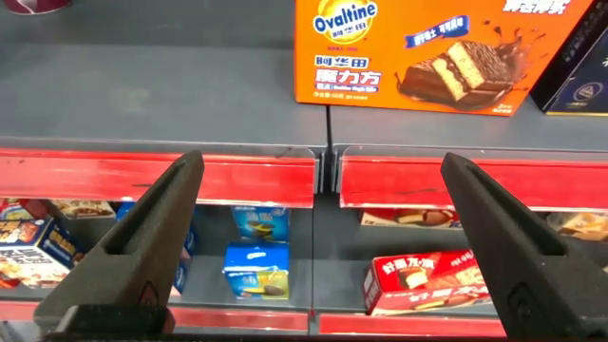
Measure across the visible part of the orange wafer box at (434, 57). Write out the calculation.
Actual span ≈ 17.5 cm
Edge pixels: (294, 57), (552, 57)
Apparent span = 552 − 294 = 258 px
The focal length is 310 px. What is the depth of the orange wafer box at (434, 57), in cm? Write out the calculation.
Distance from the camera = focal length × actual span ÷ apparent span = 310 × 17.5 ÷ 258 = 21.0 cm
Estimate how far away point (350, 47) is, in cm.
21.6
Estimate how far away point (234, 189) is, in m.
0.239
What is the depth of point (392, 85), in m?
0.237
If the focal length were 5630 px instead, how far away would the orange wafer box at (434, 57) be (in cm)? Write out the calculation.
Distance from the camera = focal length × actual span ÷ apparent span = 5630 × 17.5 ÷ 258 = 381.9 cm
